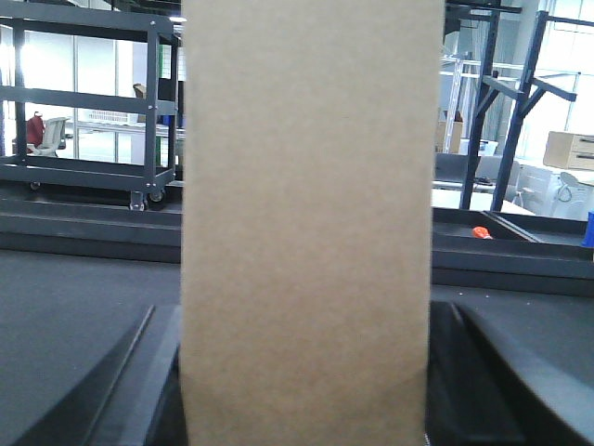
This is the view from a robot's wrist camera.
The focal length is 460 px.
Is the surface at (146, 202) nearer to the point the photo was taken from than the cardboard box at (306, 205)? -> No
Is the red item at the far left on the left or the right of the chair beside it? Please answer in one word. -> Left
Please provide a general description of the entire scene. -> A large, plain tan object fills the centre of the view, rising from between two dark, blurred shapes at the bottom edge. Behind it is a dark, flat surface with a raised border. Further back are dark metal frames, a chair, boxes and bright windows or light panels.
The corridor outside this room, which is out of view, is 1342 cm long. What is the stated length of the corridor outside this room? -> 1342 cm
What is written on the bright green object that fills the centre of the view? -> The object in the centre is tan rather than green, and no writing is visible on it.
